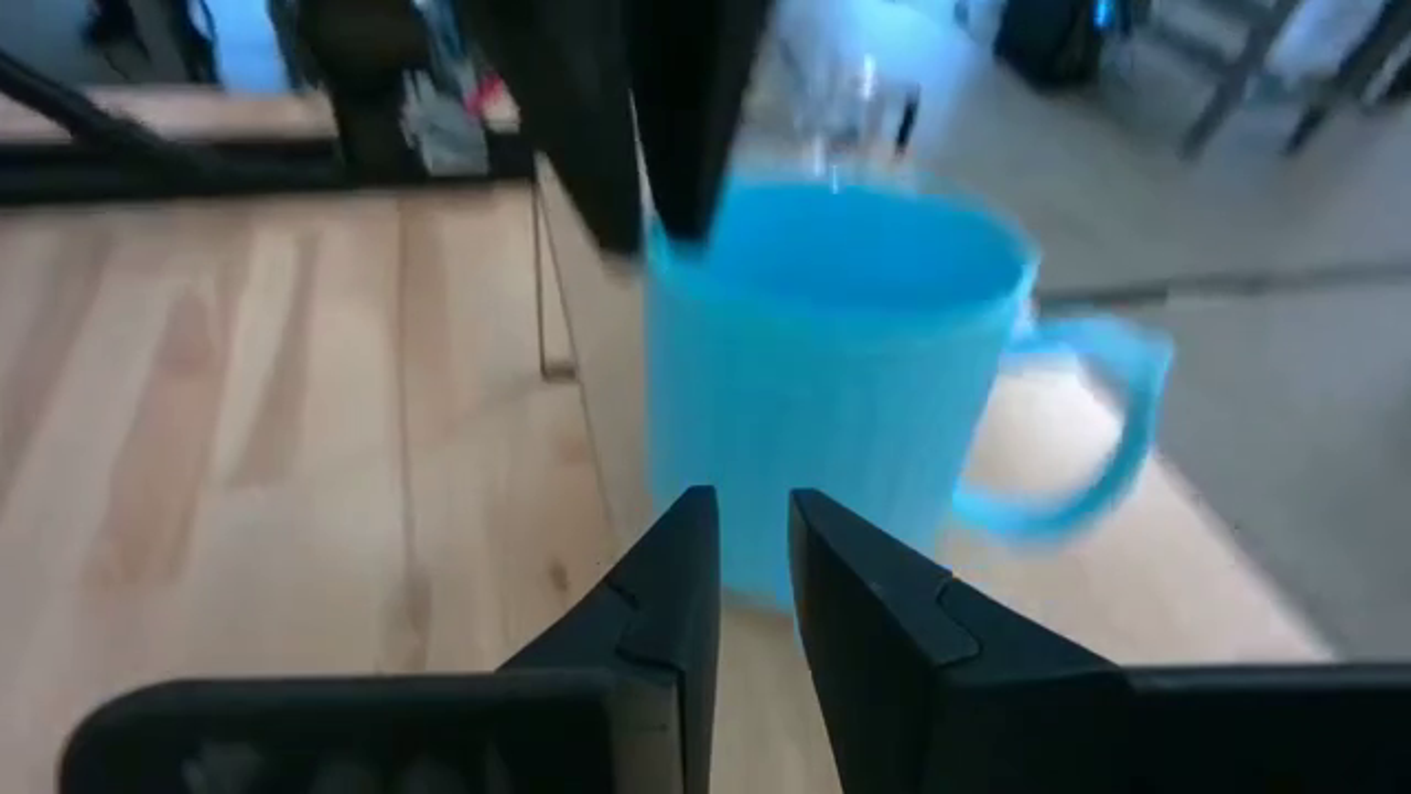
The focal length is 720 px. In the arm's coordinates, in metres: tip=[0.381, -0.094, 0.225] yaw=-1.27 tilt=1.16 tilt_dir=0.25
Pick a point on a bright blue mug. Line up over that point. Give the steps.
Bright blue mug: at (834, 323)
Spot straight below the gripper: below the picture
Gap right in the picture ≈ 0.019 m
Gap up in the picture ≈ 0.059 m
Picture right, in the arm's axes = (cos(yaw), sin(yaw)) = (cos(-1.27), sin(-1.27)) = (0.296, -0.955)
Picture up, in the arm's axes = (-sin(yaw), cos(yaw)) = (0.955, 0.296)
Move = gap right × picture right + gap up × picture up = 0.019 × (0.296, -0.955) + 0.059 × (0.955, 0.296) = (0.062, -0.001) m
Target = tip + move = (0.381, -0.094) + (0.062, -0.001) = (0.443, -0.095) m
Length of the move = √(0.062² + (-0.001)²) = 0.062 m
Already lined up (within 0.02 m)? 0.062 ≥ 0.02, so no
